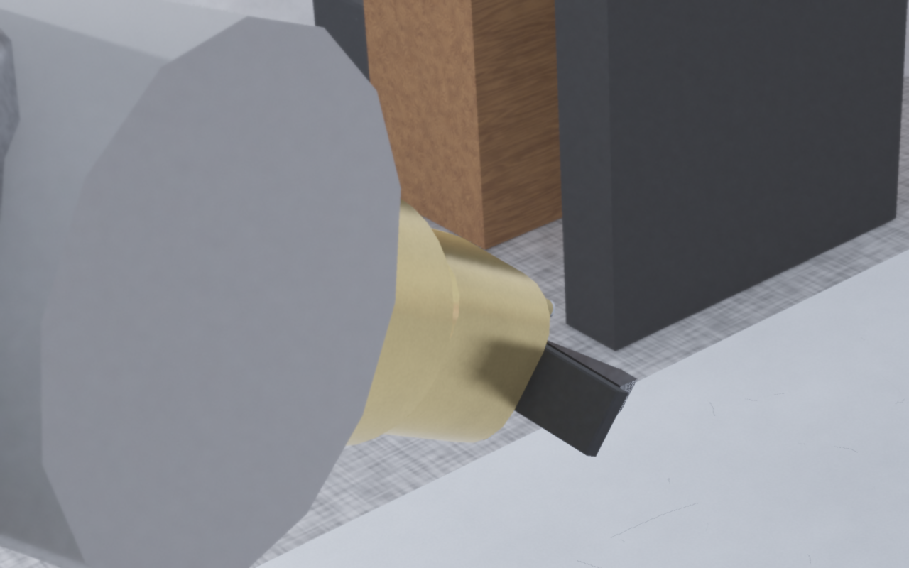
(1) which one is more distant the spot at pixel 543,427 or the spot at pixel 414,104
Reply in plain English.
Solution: The spot at pixel 414,104 is deeper.
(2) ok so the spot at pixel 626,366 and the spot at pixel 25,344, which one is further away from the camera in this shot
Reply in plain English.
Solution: My answer is the spot at pixel 626,366.
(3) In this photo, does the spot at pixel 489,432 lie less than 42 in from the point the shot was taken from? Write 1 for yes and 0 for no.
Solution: 1
